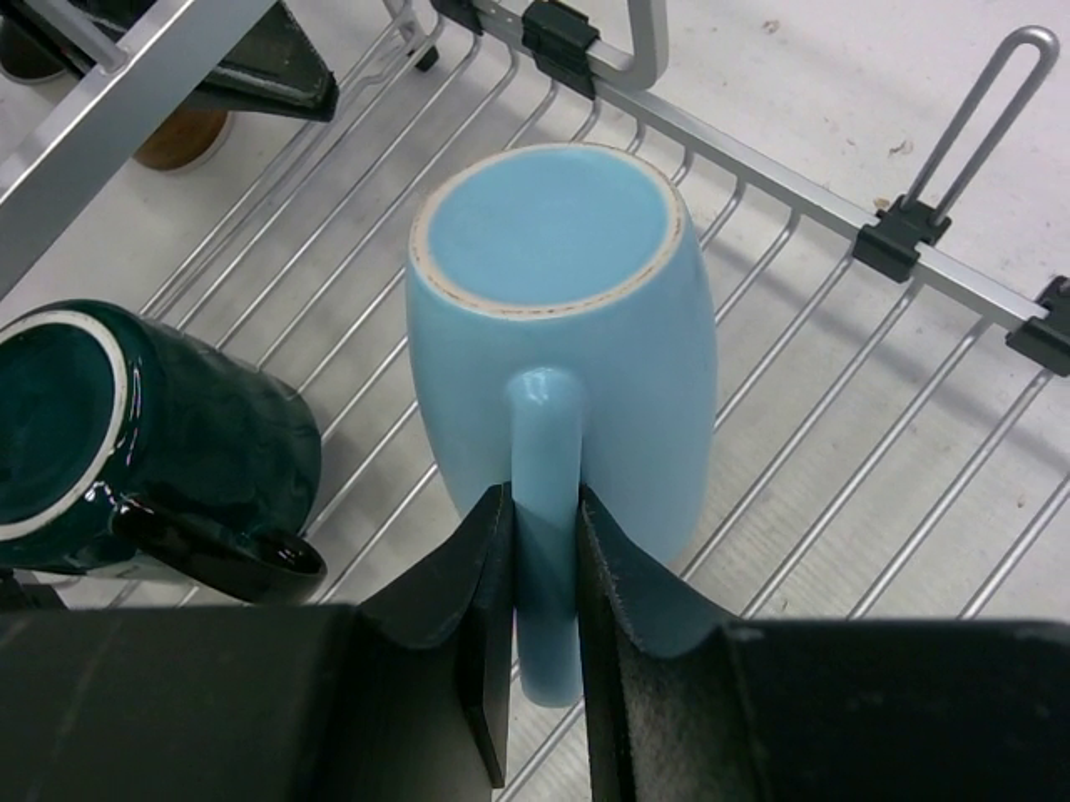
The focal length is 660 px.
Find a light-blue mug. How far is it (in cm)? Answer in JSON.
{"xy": [562, 350], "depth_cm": 12.2}
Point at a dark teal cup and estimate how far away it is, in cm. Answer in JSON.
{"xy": [161, 460], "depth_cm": 18.7}
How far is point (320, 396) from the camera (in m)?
0.32
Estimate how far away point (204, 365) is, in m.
0.21
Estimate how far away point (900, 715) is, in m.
0.03
